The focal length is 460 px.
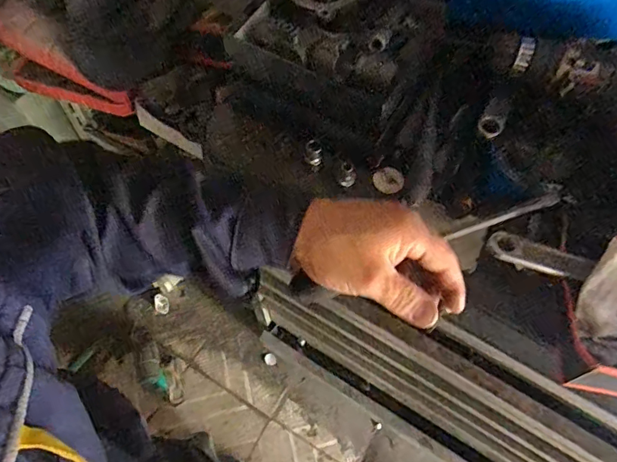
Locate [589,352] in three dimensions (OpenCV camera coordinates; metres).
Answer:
(0.242, 0.105, 0.395)

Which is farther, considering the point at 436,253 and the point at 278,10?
the point at 278,10

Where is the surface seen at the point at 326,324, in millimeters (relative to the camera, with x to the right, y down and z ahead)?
(32, 170, 831)

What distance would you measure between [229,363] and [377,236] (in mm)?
1239

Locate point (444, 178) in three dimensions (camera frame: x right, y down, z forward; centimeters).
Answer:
(15.4, -5.9, 52.0)

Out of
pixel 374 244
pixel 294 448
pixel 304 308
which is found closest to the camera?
pixel 374 244

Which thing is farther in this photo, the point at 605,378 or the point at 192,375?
the point at 192,375

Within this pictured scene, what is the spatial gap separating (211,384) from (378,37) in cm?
119.8

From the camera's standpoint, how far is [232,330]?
1511mm

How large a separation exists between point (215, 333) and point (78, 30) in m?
1.019

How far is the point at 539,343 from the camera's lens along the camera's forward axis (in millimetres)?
479

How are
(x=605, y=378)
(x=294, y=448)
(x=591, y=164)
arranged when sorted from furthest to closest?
(x=294, y=448), (x=591, y=164), (x=605, y=378)

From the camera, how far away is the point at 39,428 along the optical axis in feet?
0.602

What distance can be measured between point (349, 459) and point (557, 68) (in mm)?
1198

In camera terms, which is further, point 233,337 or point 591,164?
point 233,337

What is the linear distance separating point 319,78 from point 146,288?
3.997 ft

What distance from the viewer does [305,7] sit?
0.517 metres

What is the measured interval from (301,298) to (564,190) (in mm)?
461

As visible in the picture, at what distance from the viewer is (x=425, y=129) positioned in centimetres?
52.2

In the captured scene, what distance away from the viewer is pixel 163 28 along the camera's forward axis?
805mm

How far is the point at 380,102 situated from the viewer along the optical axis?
52.2 cm

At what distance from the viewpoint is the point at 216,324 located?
1519mm

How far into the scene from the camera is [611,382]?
0.402m
